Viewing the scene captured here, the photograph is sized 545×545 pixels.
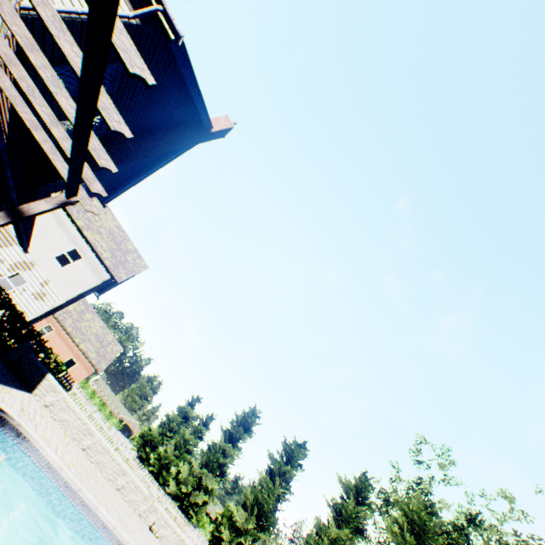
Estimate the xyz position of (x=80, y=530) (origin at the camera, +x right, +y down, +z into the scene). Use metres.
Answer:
(-5.42, 7.30, 7.70)

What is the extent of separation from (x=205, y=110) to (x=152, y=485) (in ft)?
65.9

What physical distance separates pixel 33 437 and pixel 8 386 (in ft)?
8.70

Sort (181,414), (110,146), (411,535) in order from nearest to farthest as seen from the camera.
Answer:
(110,146) → (411,535) → (181,414)

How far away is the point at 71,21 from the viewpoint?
17.0 feet

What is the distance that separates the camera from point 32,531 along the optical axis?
712cm

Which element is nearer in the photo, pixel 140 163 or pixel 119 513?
pixel 119 513

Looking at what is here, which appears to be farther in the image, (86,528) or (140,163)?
(140,163)

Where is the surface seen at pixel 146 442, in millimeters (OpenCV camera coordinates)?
(-18394, 24879, 39906)

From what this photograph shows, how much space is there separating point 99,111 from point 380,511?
145 feet

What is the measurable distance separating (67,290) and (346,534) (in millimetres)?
26389

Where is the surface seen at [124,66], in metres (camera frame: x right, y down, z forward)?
(-1.17, -1.63, 2.15)

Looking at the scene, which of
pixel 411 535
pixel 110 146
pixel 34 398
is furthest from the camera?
pixel 411 535

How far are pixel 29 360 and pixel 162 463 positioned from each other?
3072 centimetres

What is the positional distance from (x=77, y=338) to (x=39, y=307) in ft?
67.5

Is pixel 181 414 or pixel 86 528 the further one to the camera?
pixel 181 414

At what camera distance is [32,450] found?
24.2 ft

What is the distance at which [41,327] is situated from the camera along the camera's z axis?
1305 inches

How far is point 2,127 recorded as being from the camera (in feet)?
16.2

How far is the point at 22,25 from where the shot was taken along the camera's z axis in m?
3.10

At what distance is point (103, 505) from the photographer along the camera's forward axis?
8688mm

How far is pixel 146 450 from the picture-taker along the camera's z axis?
129 feet

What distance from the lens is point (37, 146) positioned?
7980 millimetres
